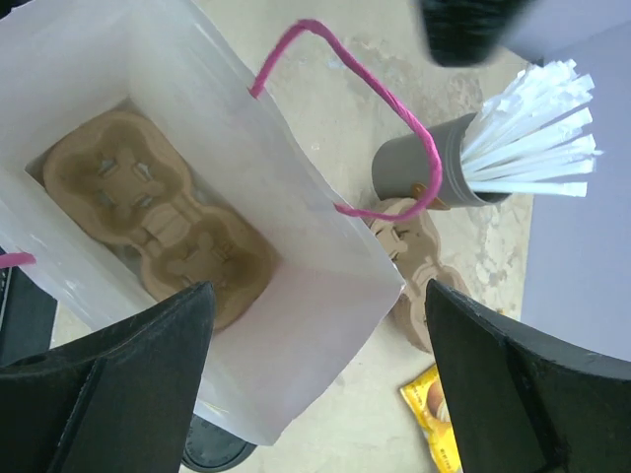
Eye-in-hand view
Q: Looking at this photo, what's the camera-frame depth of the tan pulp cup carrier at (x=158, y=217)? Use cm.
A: 36.5
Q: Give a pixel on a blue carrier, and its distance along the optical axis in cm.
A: not found
